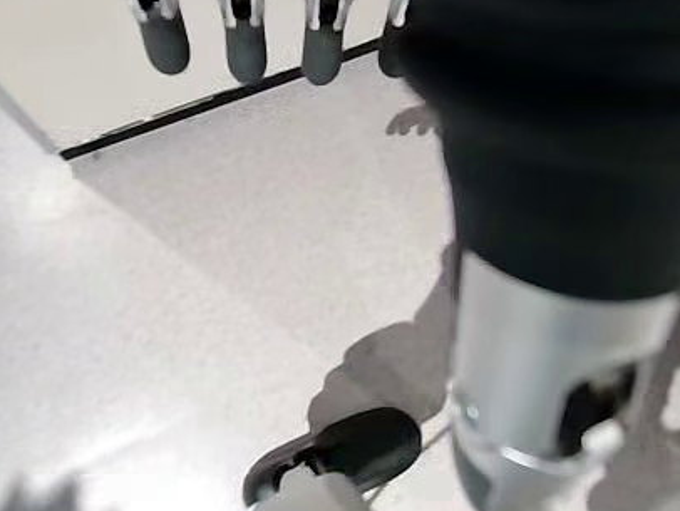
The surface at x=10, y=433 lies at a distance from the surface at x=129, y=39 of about 45.1 centimetres.
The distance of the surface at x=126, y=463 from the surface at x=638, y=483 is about 52.2 centimetres.
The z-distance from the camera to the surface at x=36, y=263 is 59.9 centimetres.
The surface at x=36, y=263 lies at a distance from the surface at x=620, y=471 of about 68.4 centimetres.
